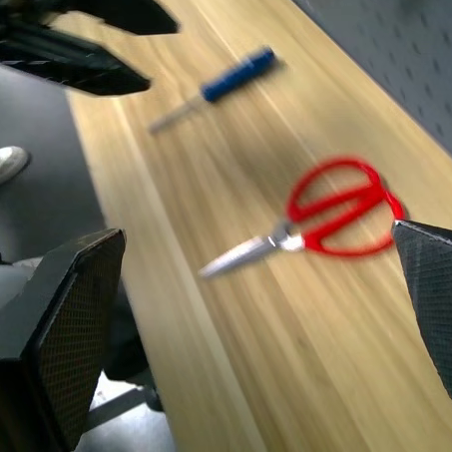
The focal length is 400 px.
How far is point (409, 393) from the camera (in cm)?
24.7
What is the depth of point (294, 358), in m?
0.270
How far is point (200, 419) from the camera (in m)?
0.263
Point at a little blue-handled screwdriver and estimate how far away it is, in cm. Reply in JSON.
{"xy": [259, 62], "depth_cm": 41.0}
